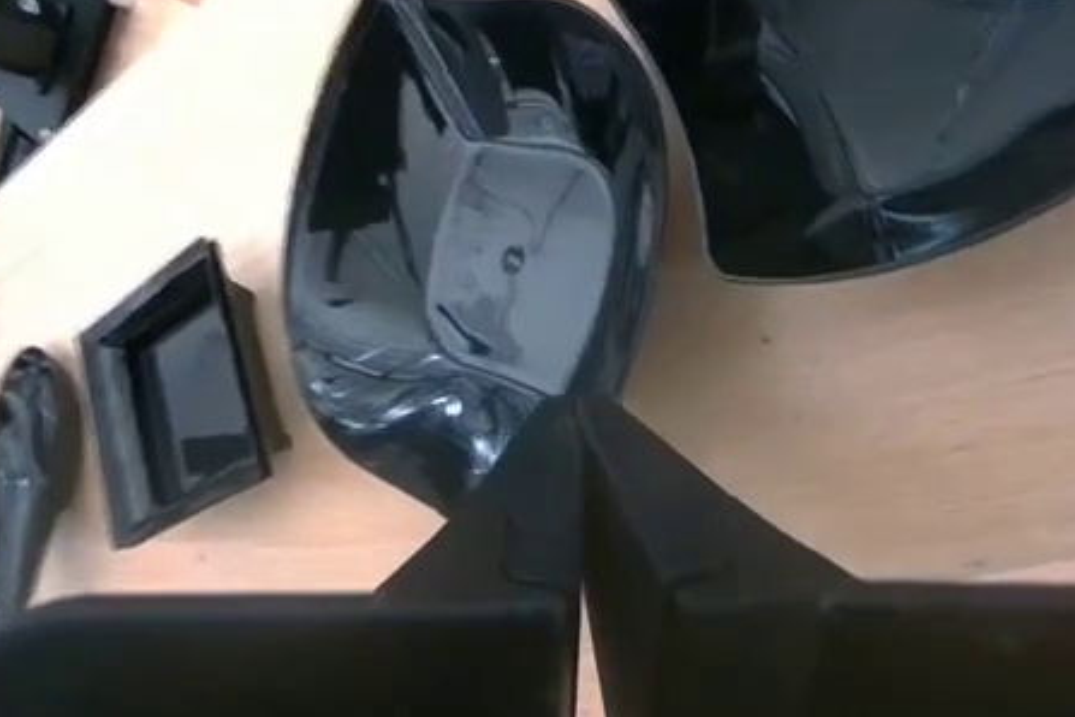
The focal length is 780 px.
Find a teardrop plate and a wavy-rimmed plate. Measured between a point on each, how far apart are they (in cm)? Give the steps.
Teardrop plate: pixel (22, 458), depth ≈ 24.6 cm
Wavy-rimmed plate: pixel (470, 253), depth ≈ 14.7 cm
Offset in the image plane ≈ 15.8 cm
Depth offset = 24.6 - 14.7 = 9.9 cm
Distance = sqrt(offset in the image plane^2 + depth offset^2) = sqrt(15.8^2 + 9.9^2) = 18.6 cm
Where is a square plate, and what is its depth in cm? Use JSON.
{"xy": [181, 393], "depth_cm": 20.1}
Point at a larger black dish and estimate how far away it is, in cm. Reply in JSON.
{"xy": [965, 54], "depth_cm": 11.9}
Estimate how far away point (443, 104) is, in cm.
15.0
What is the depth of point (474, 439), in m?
0.135
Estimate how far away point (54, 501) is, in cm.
24.0
